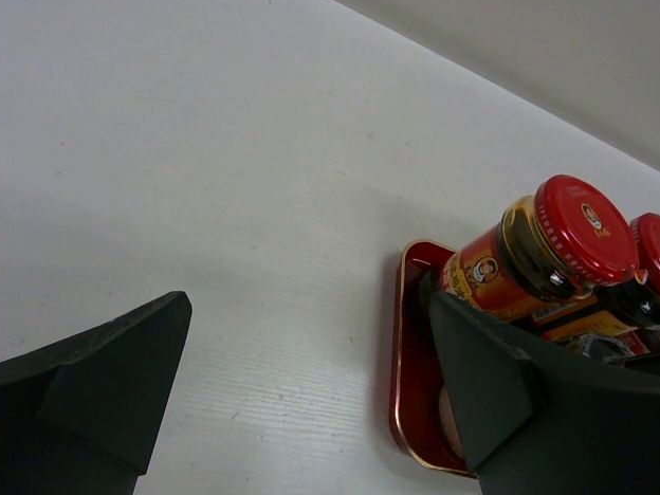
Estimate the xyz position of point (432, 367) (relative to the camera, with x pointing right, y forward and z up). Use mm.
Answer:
(73, 294, -86)

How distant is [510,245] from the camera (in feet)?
0.756

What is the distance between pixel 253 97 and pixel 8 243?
0.709 ft

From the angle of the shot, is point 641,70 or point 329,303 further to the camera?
point 641,70

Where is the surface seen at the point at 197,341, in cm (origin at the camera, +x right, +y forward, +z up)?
(-7.8, 23.9, -5.5)

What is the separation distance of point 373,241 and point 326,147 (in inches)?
3.80

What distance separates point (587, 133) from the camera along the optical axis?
0.624 metres

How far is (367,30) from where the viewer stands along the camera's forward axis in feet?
1.619

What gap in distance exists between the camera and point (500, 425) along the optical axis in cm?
9.3

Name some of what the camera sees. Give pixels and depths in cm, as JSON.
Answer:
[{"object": "tray", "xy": [403, 366], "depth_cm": 28.3}]

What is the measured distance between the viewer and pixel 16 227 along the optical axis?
0.744 ft

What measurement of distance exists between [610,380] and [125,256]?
0.805 feet

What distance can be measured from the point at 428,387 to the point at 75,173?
27.2 cm

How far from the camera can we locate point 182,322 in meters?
0.143

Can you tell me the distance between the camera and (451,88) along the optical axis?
1.676 ft

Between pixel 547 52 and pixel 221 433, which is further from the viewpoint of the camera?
pixel 547 52

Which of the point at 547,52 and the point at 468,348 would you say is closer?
the point at 468,348

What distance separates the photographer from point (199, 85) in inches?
13.28
